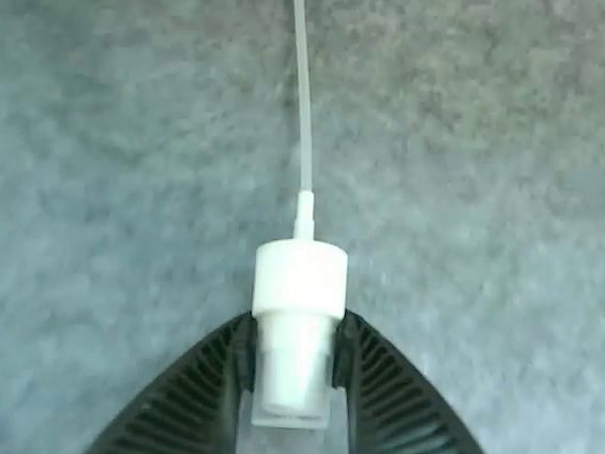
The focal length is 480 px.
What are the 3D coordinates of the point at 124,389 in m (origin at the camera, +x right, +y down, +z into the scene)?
(-0.043, 0.040, 0.119)

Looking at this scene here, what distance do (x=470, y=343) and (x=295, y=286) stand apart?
0.05m

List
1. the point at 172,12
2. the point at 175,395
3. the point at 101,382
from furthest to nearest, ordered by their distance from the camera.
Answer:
the point at 172,12 > the point at 101,382 > the point at 175,395

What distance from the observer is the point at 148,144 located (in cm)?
13.2

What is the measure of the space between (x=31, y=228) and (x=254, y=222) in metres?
0.06

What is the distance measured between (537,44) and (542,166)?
0.04 metres

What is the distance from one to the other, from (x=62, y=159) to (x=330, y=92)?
7.4 centimetres

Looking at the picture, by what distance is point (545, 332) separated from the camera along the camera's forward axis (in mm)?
129

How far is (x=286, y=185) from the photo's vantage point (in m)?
0.13

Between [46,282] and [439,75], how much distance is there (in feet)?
0.40

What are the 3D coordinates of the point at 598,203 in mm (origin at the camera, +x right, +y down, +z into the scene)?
(86, -7, 138)

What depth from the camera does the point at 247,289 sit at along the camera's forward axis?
126 millimetres

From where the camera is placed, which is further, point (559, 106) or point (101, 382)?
point (559, 106)

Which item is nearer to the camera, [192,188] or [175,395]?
[175,395]

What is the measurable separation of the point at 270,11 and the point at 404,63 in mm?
42

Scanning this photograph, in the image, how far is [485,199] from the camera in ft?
0.44

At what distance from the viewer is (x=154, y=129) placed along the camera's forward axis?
133 millimetres

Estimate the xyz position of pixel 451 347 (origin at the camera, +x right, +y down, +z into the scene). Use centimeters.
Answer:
(4.0, 3.2, 12.7)

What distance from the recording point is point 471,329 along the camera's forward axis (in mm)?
128

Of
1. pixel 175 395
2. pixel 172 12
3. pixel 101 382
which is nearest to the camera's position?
pixel 175 395

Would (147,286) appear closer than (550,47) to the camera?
Yes

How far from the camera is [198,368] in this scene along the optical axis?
0.10 m

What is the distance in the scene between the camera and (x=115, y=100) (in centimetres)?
13.3
